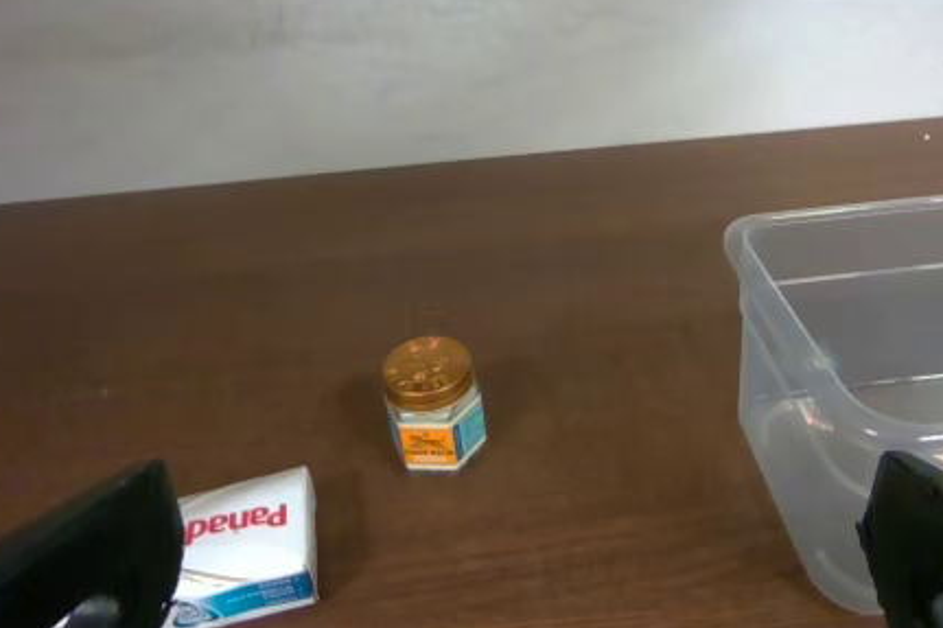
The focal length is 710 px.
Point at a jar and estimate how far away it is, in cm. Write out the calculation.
Position in the image: (427, 368)
Opposite edges: (422, 337), (446, 470)
Span in the image = √((446 - 422)² + (470 - 337)²) = 135 px
Actual span ≈ 5.9 cm
Distance = focal length × actual span / span in the image = 710 × 5.9 / 135 = 31.0 cm
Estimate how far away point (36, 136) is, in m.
0.588
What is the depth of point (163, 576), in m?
0.091
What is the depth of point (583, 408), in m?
0.346
